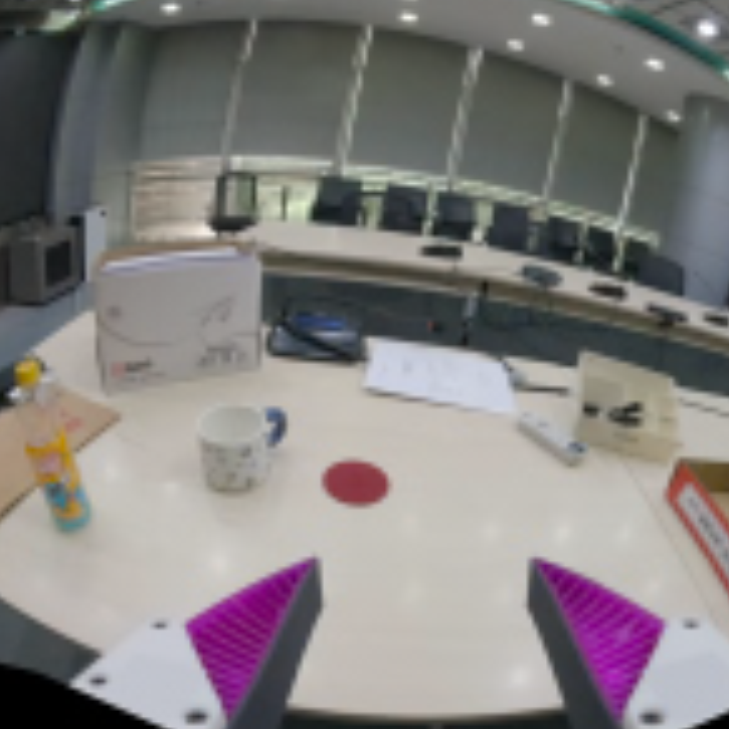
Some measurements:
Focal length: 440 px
### Looking at this photo, what's the depth of the white mug at (243, 449)? In metres, please. Format: JSON
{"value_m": 0.511}

### What is the distance between the camera and the white box at (178, 314)? In metres, please. Format: JSON
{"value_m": 0.716}

### The spot at (77, 580) and the red round coaster at (359, 480): which of them is farther from the lens? Format: JSON
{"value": "red round coaster at (359, 480)"}

### Estimate how far from the lens the pale table at (444, 545) is. In metres, please. Format: JSON
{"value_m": 0.488}

